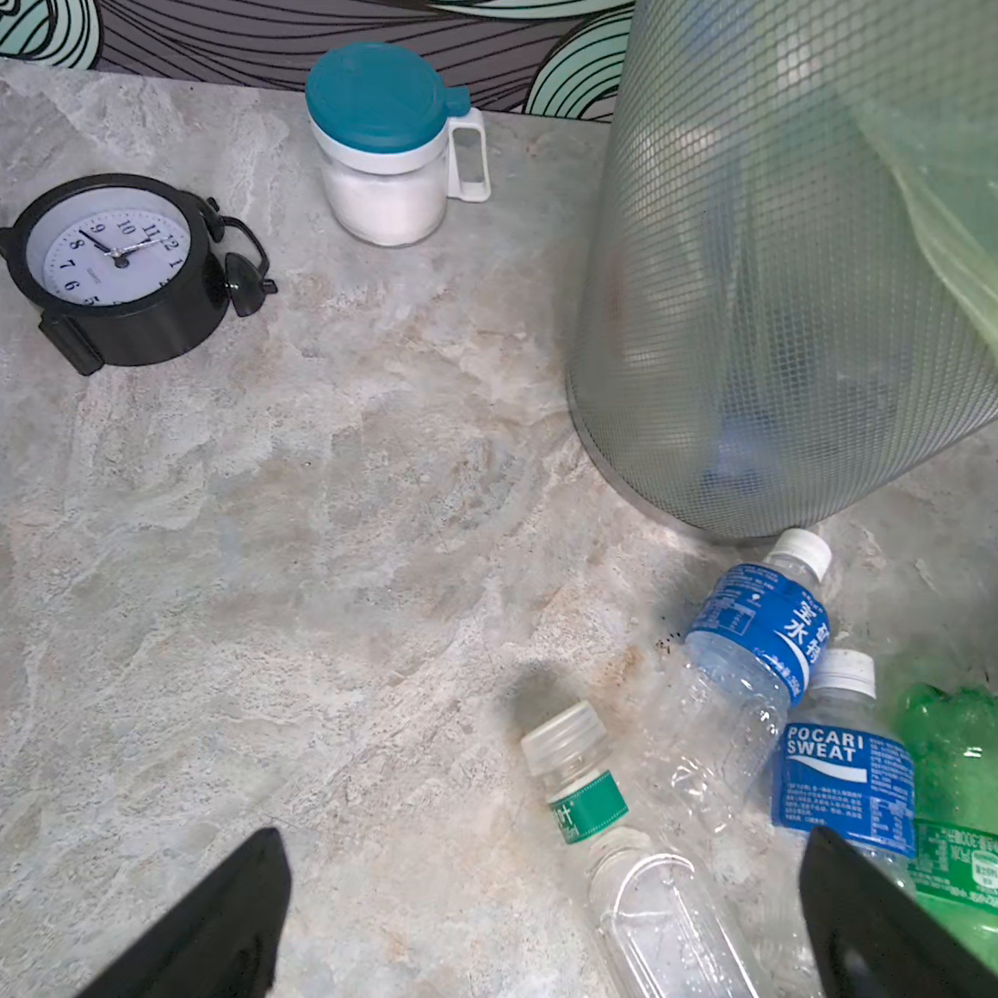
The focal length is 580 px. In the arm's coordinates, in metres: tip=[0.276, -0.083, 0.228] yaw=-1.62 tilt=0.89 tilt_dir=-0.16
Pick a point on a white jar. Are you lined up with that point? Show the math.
White jar: at (387, 117)
Spot straight below the gripper: (479, 810)
Gap right in the picture ≈ -0.071 m
Gap up in the picture ≈ 0.354 m
Picture right, in the arm's axes = (cos(yaw), sin(yaw)) = (cos(-1.62), sin(-1.62)) = (-0.049, -0.999)
Picture up, in the arm's axes = (-sin(yaw), cos(yaw)) = (0.999, -0.049)
Move = gap right × picture right + gap up × picture up = -0.071 × (-0.049, -0.999) + 0.354 × (0.999, -0.049) = (0.357, 0.054) m
New position = tip + move = (0.276, -0.083) + (0.357, 0.054) = (0.633, -0.029) m
Length of the move = √(0.357² + 0.054²) = 0.361 m
Lined up (within 0.02 m)? 0.361 ≥ 0.02, so no
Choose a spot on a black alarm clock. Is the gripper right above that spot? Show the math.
Black alarm clock: at (105, 250)
Spot straight below the gripper: (479, 810)
Gap right in the picture ≈ -0.234 m
Gap up in the picture ≈ 0.288 m
Picture right, in the arm's axes = (cos(yaw), sin(yaw)) = (cos(-1.62), sin(-1.62)) = (-0.049, -0.999)
Picture up, in the arm's axes = (-sin(yaw), cos(yaw)) = (0.999, -0.049)
Move = gap right × picture right + gap up × picture up = -0.234 × (-0.049, -0.999) + 0.288 × (0.999, -0.049) = (0.299, 0.220) m
New position = tip + move = (0.276, -0.083) + (0.299, 0.220) = (0.575, 0.137) m
Length of the move = √(0.299² + 0.220²) = 0.371 m
Lined up (within 0.02 m)? 0.371 ≥ 0.02, so no
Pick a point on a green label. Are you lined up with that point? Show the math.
Green label: at (972, 866)
Spot straight below the gripper: (479, 810)
Gap right in the picture ≈ 0.226 m
Gap up in the picture ≈ -0.025 m
Picture right, in the arm's axes = (cos(yaw), sin(yaw)) = (cos(-1.62), sin(-1.62)) = (-0.049, -0.999)
Picture up, in the arm's axes = (-sin(yaw), cos(yaw)) = (0.999, -0.049)
Move = gap right × picture right + gap up × picture up = 0.226 × (-0.049, -0.999) + (-0.025) × (0.999, -0.049) = (-0.036, -0.225) m
New position = tip + move = (0.276, -0.083) + (-0.036, -0.225) = (0.240, -0.308) m
Length of the move = √((-0.036)² + (-0.225)²) = 0.228 m
Lined up (within 0.02 m)? 0.228 ≥ 0.02, so no
